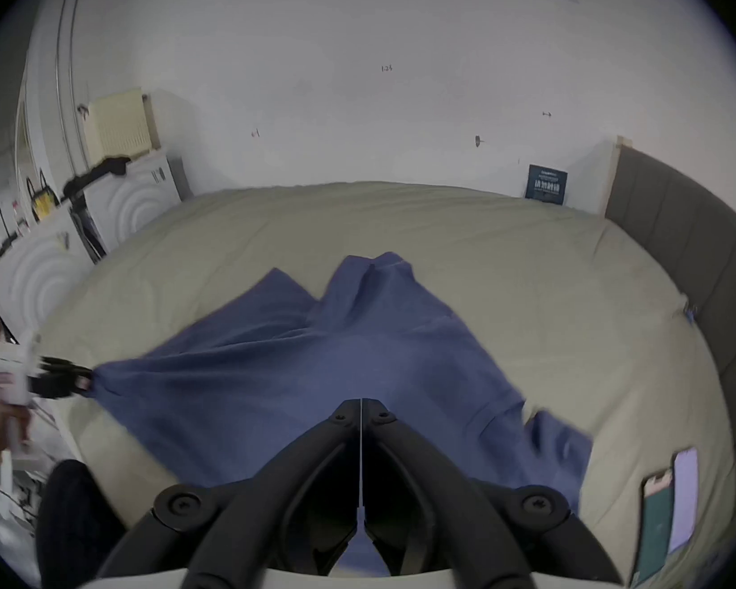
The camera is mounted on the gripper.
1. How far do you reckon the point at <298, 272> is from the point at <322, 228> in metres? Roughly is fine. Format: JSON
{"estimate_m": 0.19}
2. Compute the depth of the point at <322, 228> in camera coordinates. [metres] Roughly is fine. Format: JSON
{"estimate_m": 0.62}
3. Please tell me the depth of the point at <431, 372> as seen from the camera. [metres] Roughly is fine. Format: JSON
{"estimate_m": 0.30}
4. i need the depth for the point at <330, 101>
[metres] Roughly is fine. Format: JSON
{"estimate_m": 0.82}
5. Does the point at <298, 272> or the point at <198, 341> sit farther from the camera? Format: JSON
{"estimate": "point at <298, 272>"}
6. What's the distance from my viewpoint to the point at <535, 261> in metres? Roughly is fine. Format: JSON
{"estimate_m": 0.46}
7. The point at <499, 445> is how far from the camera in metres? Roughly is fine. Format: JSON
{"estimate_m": 0.21}
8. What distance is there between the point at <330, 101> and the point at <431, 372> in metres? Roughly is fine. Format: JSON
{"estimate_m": 1.04}
